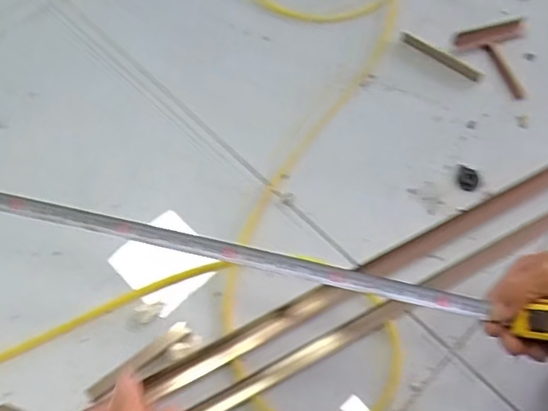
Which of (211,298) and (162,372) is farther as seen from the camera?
(211,298)

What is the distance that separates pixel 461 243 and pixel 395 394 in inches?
8.20

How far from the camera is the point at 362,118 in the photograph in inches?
29.90

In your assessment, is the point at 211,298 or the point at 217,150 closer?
the point at 211,298

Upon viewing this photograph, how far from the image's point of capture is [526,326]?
457 mm

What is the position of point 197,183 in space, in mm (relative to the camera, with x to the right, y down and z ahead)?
(-104, -30, 718)

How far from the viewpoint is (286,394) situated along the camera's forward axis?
0.599m

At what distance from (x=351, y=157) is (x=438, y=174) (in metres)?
0.119

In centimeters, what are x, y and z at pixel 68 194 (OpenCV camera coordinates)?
(-27.8, -1.5, 71.5)

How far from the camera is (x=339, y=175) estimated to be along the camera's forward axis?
71.3cm

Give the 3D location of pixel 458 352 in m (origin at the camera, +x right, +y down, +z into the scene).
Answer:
(0.215, 0.171, 0.614)

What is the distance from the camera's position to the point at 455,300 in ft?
1.565

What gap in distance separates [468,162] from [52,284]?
568 mm

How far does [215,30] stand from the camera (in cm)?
83.1

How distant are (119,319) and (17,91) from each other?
38.1 centimetres

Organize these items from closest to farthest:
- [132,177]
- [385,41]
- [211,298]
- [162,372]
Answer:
[162,372] < [211,298] < [132,177] < [385,41]

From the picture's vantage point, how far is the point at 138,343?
62.8 cm

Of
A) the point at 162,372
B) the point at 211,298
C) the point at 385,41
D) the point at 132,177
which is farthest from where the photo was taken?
the point at 385,41

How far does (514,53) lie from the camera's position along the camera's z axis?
808 mm

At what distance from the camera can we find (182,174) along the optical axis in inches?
28.39

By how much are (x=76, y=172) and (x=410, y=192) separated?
45.6 cm

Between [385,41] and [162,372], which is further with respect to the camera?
[385,41]

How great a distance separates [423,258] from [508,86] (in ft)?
1.079
